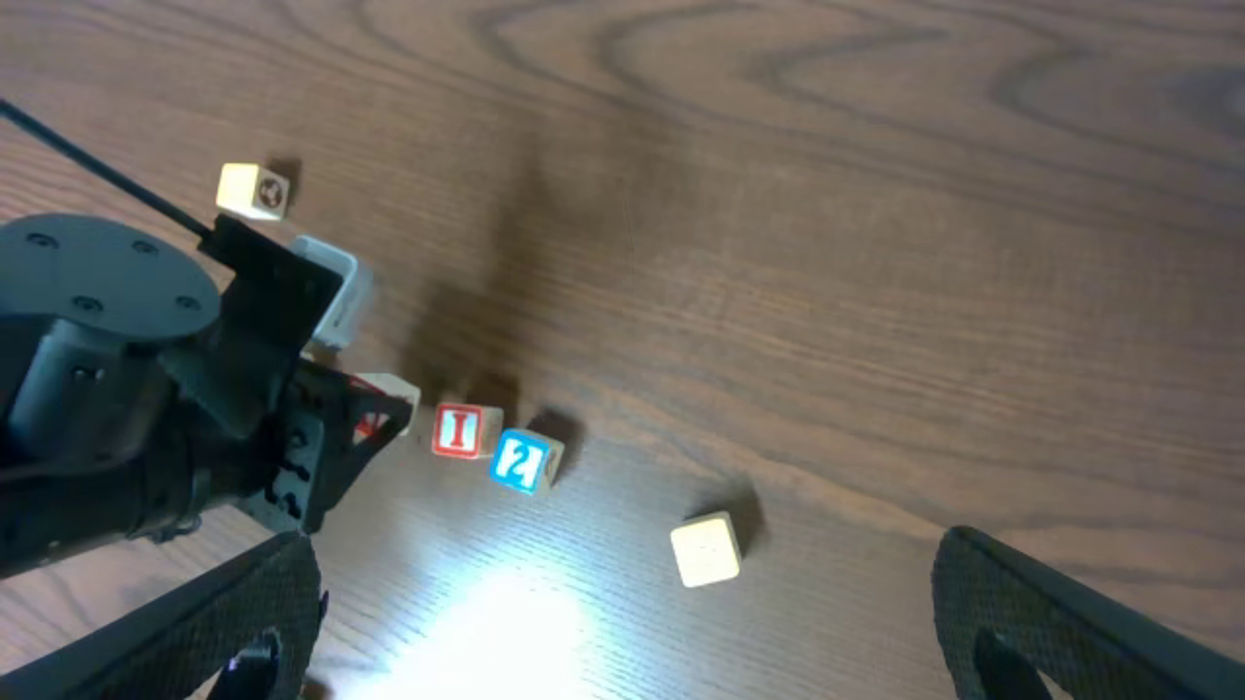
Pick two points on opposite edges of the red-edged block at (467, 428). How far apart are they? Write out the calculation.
True span ≈ 3.1 cm
Edge pixels: (467, 405), (467, 457)
Span in the image = 457 - 405 = 52 px
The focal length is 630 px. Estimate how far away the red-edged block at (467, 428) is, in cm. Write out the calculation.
Distance from the camera = focal length × true span / span in the image = 630 × 3.1 / 52 = 37.6 cm
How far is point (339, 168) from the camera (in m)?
0.452
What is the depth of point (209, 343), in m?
0.204
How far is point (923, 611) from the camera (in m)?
0.329
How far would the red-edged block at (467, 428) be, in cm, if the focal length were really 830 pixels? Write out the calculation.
Distance from the camera = focal length × true span / span in the image = 830 × 3.1 / 52 = 49.5 cm
